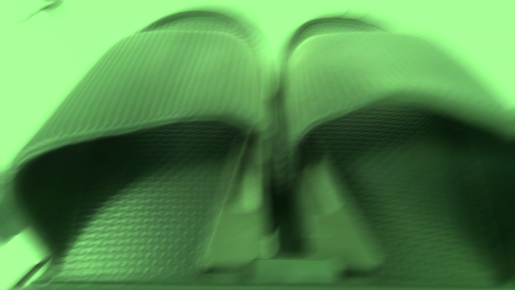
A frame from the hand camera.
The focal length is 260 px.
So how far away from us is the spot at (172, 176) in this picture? ~113mm
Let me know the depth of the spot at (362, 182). ~113mm
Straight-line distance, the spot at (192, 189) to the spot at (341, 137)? ~69mm
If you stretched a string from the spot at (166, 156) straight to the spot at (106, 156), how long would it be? ~25mm
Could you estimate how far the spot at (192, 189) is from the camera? ~109mm
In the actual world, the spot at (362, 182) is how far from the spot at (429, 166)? ~32mm
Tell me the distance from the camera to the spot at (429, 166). ~115mm
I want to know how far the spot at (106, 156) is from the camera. ~114mm
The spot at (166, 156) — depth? ~119mm
